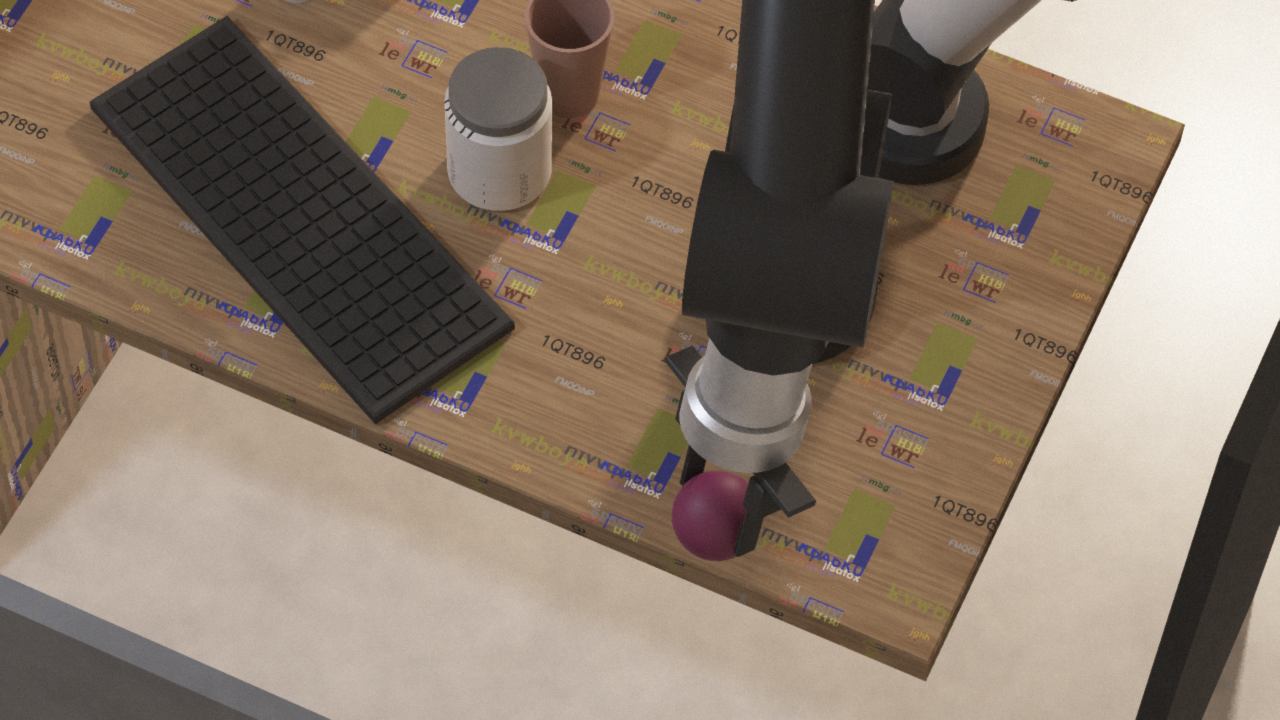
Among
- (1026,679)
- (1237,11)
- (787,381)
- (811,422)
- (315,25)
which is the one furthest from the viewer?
(1237,11)

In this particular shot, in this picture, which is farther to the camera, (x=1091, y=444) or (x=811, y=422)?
(x=1091, y=444)

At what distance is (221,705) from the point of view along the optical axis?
234.0 centimetres

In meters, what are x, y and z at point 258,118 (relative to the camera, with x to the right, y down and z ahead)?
(-0.290, -0.184, 2.813)

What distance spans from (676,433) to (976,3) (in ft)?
1.249

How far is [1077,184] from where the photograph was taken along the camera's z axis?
2.818 m

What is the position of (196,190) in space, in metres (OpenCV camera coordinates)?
(-0.333, -0.127, 2.778)

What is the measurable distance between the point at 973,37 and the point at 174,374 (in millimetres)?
1105

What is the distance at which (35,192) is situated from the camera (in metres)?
2.794

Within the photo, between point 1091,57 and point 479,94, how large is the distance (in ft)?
3.777

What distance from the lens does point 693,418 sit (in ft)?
7.233

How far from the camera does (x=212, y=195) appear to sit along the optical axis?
109.28 inches

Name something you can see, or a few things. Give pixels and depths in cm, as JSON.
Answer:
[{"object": "cup", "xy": [570, 50], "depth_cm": 274.9}, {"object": "ball", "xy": [710, 514], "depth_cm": 228.2}]

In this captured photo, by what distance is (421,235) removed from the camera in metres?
2.765

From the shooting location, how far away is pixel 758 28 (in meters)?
2.071

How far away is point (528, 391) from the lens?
106.84 inches

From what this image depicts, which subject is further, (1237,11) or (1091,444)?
(1237,11)

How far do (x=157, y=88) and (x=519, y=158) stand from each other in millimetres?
302
